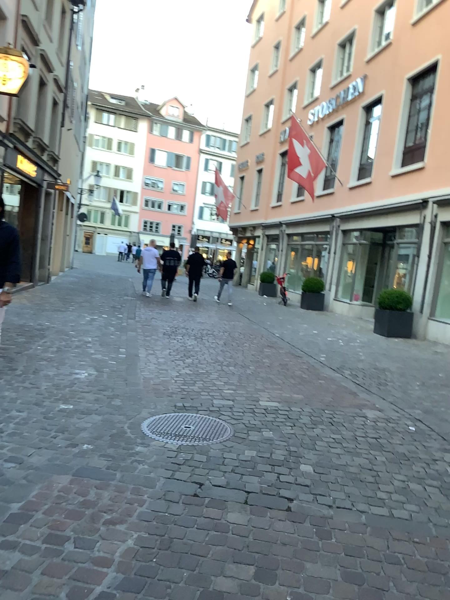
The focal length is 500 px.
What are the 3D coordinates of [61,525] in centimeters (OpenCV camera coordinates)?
(-77, 109, 235)

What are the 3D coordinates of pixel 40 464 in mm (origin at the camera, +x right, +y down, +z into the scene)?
(-1108, 1026, 3008)

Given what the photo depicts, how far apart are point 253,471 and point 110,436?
1073 millimetres

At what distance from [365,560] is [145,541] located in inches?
40.4

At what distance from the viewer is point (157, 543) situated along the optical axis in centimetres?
228

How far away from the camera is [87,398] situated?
169 inches

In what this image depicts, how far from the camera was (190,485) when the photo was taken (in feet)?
9.57

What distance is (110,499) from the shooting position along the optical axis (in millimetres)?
2652

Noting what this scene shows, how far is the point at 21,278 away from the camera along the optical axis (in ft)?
14.7

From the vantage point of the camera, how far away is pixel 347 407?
15.9 feet

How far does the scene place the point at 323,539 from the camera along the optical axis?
2.47 metres

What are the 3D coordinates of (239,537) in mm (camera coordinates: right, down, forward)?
(72, 1170, 2406)

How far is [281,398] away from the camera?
4.97m

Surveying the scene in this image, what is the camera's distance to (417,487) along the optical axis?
3.24 m
